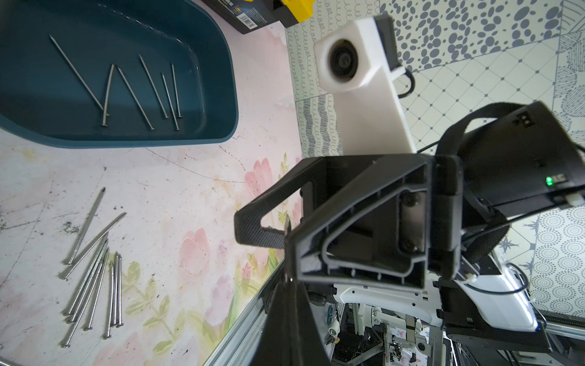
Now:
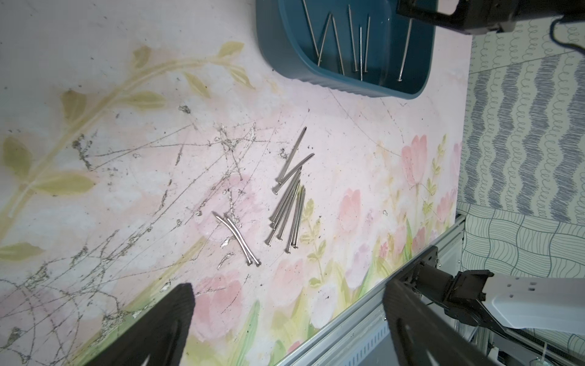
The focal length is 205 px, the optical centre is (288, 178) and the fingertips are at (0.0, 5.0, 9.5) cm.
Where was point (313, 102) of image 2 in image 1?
[110, 158]
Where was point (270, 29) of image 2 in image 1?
out of view
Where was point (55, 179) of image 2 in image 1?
out of view
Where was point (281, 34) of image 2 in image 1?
out of view
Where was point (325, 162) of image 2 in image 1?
[147, 216]
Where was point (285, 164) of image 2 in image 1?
[78, 239]
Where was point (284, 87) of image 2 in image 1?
[52, 150]
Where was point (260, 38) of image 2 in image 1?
out of view
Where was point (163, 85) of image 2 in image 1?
out of view
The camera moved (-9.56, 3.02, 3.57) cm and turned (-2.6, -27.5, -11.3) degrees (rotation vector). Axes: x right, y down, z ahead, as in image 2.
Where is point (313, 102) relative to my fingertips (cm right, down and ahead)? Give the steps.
Same point in image 1: (110, 158)
Lens distortion: small
Without the rotation = (110, 158) rotated by (2.6, 27.5, 11.3) degrees = (244, 135)
Disparity in x = 244 - 313 = -69 px
Pixels from centre = 244 - 288 = -44 px
Depth = (focal length * move right - pixels from centre * move ahead) / disparity = (205 * (-9.56) - (-44) * 3.57) / (-69) = (-1959.8 - (-157.08)) / (-69) = -1802.72 / (-69) = 26.1 cm
Right of the camera ~ 3.1 cm
Down from the camera ~ -9.1 cm
Offset = (right, down, depth) - fingertips = (3.1, -9.1, 26.1) - (0.0, 5.0, 9.5) = (3.1, -14.1, 16.6) cm
Is that point where the fingertips would close? no
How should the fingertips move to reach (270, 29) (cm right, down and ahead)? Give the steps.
Same point in image 1: out of view, so can't triangulate
Depth by eye ~ 17.4 cm
Right of the camera ~ -1.5 cm
Down from the camera ~ -11.8 cm
Offset = (right, down, depth) - fingertips = (-1.5, -11.8, 17.4) - (0.0, 5.0, 9.5) = (-1.5, -16.8, 7.9) cm
Is that point where the fingertips would close? no
